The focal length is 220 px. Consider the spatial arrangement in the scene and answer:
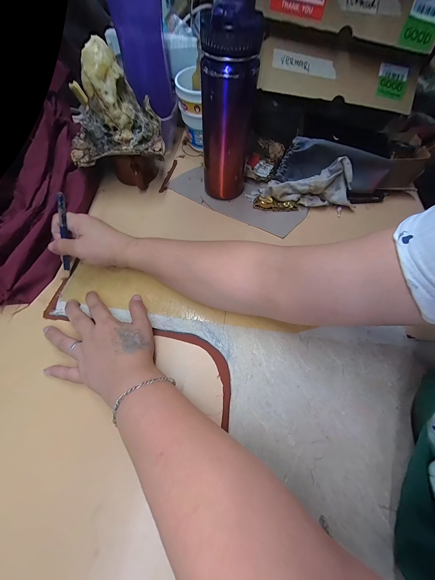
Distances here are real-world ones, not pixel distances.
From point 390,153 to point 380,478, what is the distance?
0.503 m

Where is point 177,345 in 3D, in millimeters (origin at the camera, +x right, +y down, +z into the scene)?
(-50, 70, 273)

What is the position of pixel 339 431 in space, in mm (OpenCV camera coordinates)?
(129, 150, 231)

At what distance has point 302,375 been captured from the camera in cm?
25.7

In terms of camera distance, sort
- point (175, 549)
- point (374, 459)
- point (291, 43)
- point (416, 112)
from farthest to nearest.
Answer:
point (416, 112), point (291, 43), point (374, 459), point (175, 549)

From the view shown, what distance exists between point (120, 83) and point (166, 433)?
0.432m

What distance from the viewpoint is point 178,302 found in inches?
11.70

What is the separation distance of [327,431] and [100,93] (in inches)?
19.63

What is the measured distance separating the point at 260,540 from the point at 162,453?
75 millimetres

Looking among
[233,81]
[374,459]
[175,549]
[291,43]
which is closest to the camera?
[175,549]

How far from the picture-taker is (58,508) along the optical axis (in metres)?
0.225

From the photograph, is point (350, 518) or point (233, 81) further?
point (233, 81)

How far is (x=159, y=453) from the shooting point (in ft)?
0.505

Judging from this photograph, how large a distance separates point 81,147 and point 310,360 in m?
0.457

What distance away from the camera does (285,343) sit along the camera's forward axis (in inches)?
10.82

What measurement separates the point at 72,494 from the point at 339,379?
0.319m

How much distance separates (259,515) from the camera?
0.126 metres

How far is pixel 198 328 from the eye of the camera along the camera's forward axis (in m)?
0.281

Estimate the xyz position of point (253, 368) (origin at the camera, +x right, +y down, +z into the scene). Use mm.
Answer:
(43, 94, 259)

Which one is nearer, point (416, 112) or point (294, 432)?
point (294, 432)

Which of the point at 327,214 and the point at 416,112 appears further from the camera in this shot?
the point at 416,112

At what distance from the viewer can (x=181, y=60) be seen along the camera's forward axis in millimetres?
397

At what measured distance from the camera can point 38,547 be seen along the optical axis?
0.204 meters
